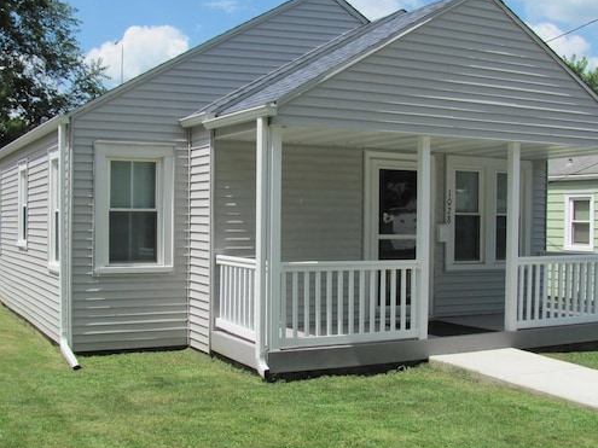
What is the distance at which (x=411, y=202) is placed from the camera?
10.7m

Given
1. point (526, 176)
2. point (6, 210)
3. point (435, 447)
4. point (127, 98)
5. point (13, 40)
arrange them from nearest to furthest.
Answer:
point (435, 447)
point (127, 98)
point (526, 176)
point (6, 210)
point (13, 40)

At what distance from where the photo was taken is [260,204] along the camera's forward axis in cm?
791

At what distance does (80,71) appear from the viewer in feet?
112

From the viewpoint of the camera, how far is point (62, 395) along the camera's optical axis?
283 inches

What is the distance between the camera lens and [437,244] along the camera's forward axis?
1125 cm

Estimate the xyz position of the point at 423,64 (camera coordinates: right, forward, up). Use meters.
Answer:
(1.42, 8.55, 1.82)

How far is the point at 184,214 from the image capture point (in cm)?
977

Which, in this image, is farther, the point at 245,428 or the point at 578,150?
the point at 578,150

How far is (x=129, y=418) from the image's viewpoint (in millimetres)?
6385

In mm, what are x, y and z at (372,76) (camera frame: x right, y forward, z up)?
(807, 8209, 1615)

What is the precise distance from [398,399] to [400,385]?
585mm

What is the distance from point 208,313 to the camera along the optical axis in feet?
30.4

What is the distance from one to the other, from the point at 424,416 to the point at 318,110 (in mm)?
3288

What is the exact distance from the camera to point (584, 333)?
10.1 metres

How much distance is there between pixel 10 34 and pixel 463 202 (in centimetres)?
2484

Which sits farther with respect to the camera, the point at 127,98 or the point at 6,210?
the point at 6,210

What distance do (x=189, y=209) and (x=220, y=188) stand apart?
66cm

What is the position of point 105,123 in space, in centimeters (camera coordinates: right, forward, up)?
(-242, 931, 125)

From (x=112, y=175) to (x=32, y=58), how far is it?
84.1ft

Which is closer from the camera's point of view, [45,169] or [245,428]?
[245,428]

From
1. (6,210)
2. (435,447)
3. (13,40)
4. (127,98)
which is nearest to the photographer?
(435,447)

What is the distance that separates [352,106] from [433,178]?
132 inches
